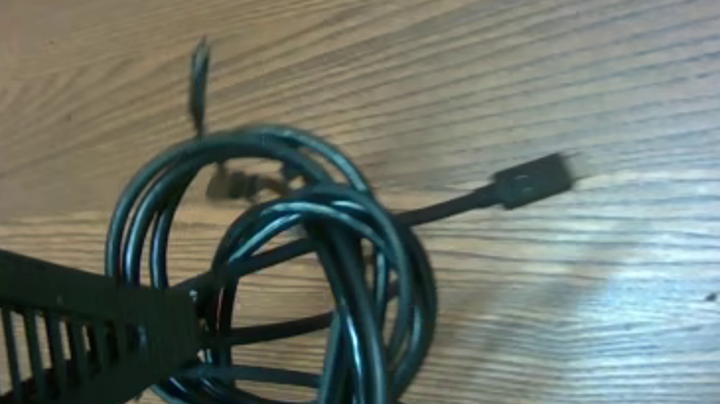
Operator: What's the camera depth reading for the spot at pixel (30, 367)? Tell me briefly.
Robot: It's 13.5 centimeters away.
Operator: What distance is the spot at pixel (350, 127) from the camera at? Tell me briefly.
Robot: The depth is 38.9 centimeters.
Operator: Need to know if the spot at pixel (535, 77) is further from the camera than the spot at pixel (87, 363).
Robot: Yes.
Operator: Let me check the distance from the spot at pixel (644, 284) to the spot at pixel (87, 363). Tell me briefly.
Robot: Roughly 25.5 centimeters.
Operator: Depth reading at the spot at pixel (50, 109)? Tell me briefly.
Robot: It's roughly 50.7 centimeters from the lens.
